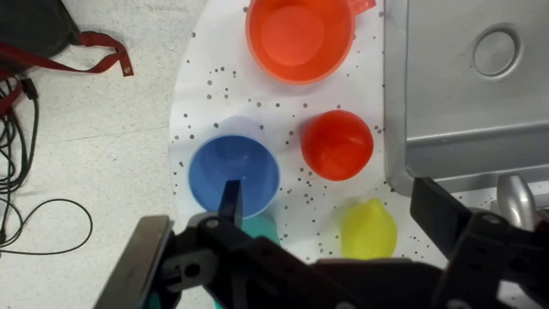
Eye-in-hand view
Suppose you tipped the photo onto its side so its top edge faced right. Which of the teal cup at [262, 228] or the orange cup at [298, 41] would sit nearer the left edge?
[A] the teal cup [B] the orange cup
A

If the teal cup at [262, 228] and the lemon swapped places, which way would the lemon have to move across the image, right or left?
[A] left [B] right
A

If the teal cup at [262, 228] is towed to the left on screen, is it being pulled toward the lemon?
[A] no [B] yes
A

